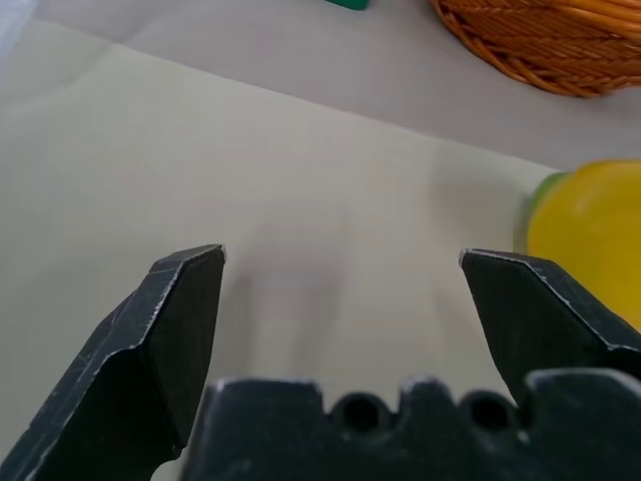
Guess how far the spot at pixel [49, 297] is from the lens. About 3.9 in.
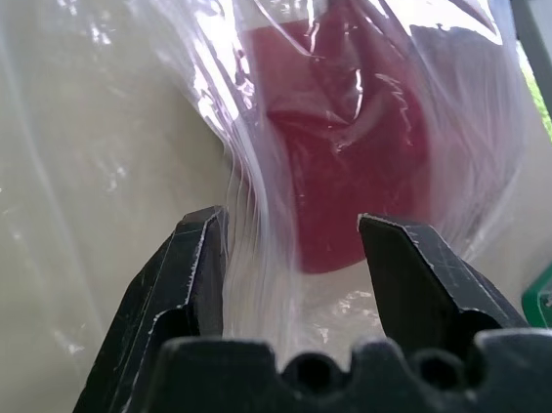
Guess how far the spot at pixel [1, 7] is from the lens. About 5.8 in.
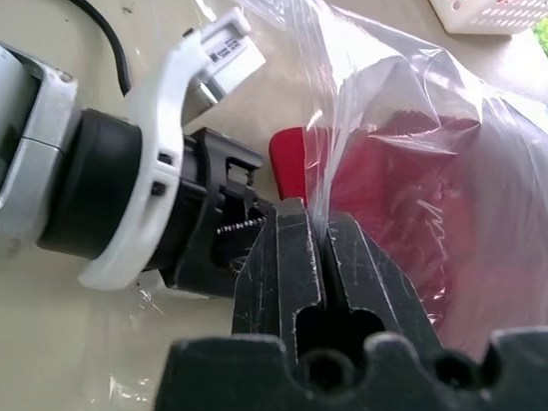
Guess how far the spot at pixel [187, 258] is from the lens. About 5.5 in.
